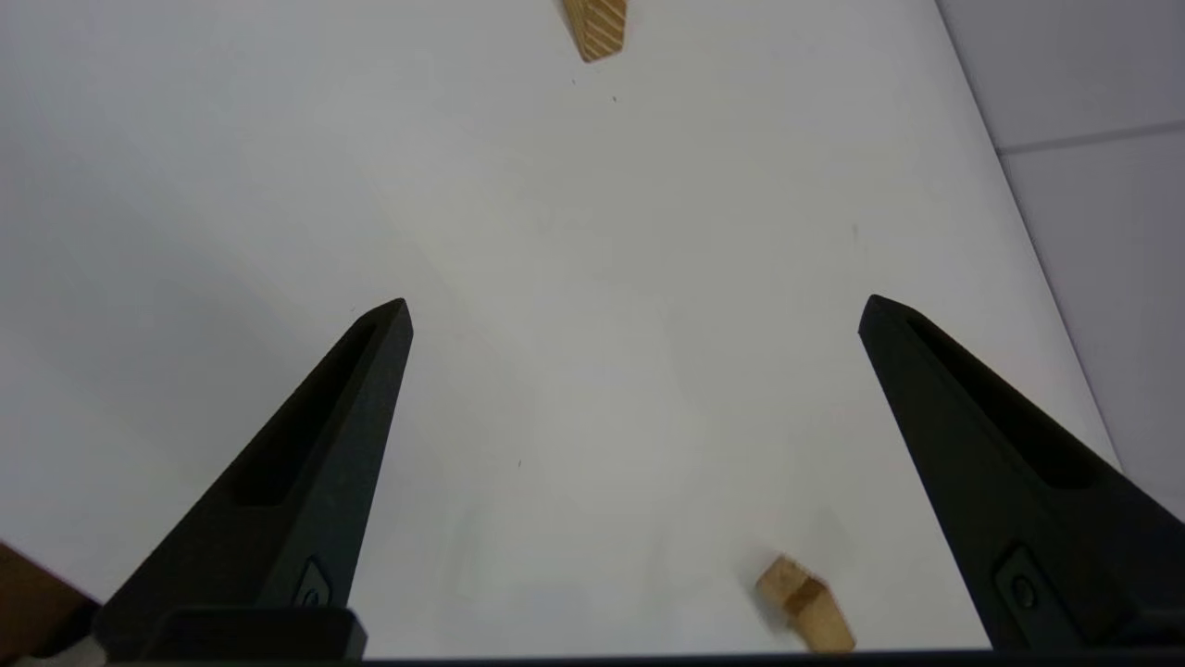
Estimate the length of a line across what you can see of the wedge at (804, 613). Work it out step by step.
Real size ≈ 3.7 cm
Edge pixels: (790, 628), (829, 589)
Size in the image = √((829 − 790)² + (628 − 589)²) = 55 px
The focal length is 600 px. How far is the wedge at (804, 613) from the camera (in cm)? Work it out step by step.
Depth = focal length × real size ÷ size in the image = 600 × 3.7 ÷ 55 = 40.4 cm
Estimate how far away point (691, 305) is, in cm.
37.1
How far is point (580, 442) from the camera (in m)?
0.351
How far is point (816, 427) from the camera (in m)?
0.430
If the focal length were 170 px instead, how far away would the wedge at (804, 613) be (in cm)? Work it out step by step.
Depth = focal length × real size ÷ size in the image = 170 × 3.7 ÷ 55 = 11.4 cm
